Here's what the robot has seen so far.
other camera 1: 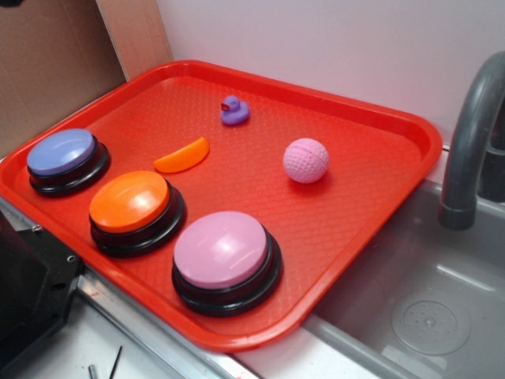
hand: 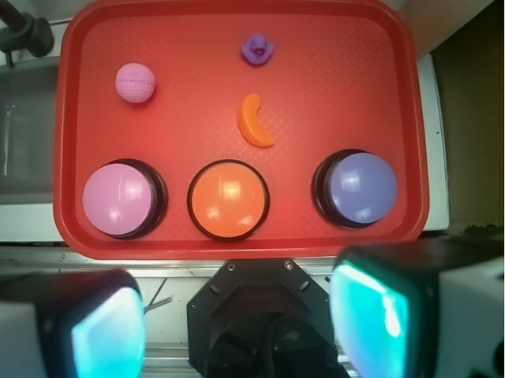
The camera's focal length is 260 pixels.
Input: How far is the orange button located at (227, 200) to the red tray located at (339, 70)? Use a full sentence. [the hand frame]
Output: The estimated distance from the red tray located at (339, 70) to the orange button located at (227, 200) is 20.3 centimeters.
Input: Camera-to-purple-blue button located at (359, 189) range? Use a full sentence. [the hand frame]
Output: The depth of the purple-blue button located at (359, 189) is 25.5 centimeters.
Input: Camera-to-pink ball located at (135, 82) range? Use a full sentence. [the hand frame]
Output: Relative to the camera, the pink ball located at (135, 82) sits at a depth of 25.9 centimeters.
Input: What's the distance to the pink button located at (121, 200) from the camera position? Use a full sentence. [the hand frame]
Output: Measured from the camera, the pink button located at (121, 200) is 24.9 centimeters away.
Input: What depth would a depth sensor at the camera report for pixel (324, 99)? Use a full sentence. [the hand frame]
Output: Looking through the camera, pixel (324, 99) is about 29.5 centimeters away.
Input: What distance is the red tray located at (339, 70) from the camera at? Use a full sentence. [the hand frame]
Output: The estimated depth of the red tray located at (339, 70) from the camera is 29.8 centimeters.
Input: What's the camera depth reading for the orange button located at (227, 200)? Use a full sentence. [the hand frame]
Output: The camera sees the orange button located at (227, 200) at a depth of 24.8 centimeters.
